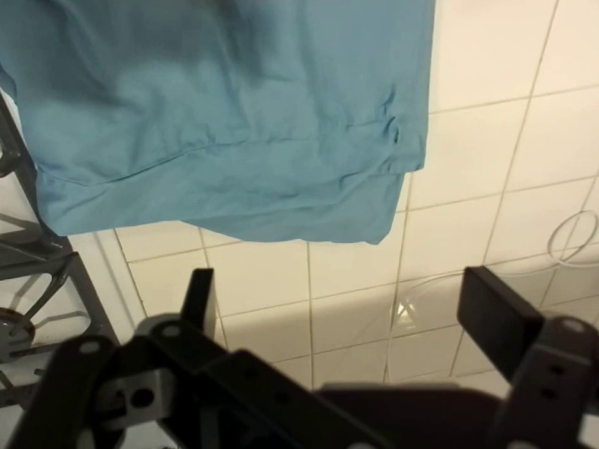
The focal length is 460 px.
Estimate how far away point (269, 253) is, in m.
0.511
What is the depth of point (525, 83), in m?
0.435
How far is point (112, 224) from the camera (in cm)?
35.9
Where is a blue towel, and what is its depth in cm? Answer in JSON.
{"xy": [222, 114], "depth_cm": 34.3}
